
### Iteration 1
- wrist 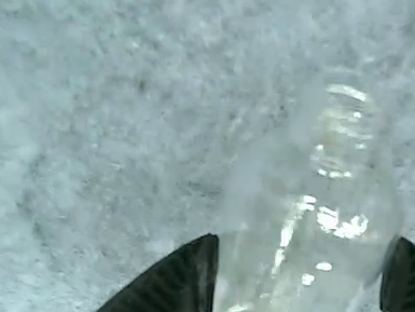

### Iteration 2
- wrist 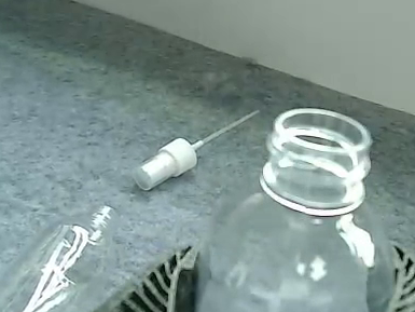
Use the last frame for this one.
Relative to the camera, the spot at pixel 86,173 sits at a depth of 34.3 centimetres.
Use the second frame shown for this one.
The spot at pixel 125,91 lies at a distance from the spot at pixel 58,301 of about 22.7 centimetres.
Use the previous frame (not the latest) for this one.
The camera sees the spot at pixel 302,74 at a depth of 12.6 centimetres.
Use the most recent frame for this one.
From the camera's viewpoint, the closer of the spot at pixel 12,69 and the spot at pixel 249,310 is the spot at pixel 249,310.
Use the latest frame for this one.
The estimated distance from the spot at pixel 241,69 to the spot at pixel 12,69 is 21.0 centimetres.
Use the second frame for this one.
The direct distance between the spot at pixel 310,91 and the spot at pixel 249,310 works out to 40.0 centimetres.
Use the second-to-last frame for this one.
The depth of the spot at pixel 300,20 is 11.8 centimetres.
